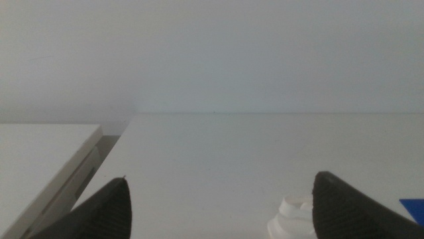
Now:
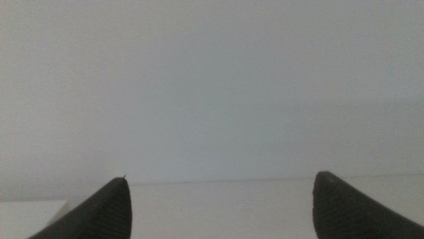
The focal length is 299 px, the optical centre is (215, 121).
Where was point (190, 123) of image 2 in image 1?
[222, 52]
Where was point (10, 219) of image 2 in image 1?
[47, 139]
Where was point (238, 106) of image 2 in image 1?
[276, 33]
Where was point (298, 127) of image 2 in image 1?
[341, 59]
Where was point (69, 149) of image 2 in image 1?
[100, 75]
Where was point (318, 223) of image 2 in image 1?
on the gripper
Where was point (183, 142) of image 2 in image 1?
[214, 72]
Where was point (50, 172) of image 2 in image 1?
[83, 98]
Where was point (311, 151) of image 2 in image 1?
[353, 86]
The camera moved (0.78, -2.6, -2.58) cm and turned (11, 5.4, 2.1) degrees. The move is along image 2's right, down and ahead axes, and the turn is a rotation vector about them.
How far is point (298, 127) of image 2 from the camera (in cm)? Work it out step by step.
Same point in image 1: (341, 59)
Lens distortion: small
With the camera's turn undone = (341, 59) rotated by (-11, -5.4, -2.1) degrees = (305, 115)
Disparity in y = 115 − 127 = -12 px
Pixels from centre = 115 − 121 = -6 px
Depth = (focal length × move down − pixels from centre × move ahead) / disparity = (299 × (-2.6) − (-6) × (-2.58)) / (-12) = (-777.4 − 15.48) / (-12) = -792.88 / (-12) = 66.1 cm
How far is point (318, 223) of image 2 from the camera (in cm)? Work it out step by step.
Same point in image 1: it moves with the camera, so can't triangulate
Estimated depth ≈ 11.4 cm
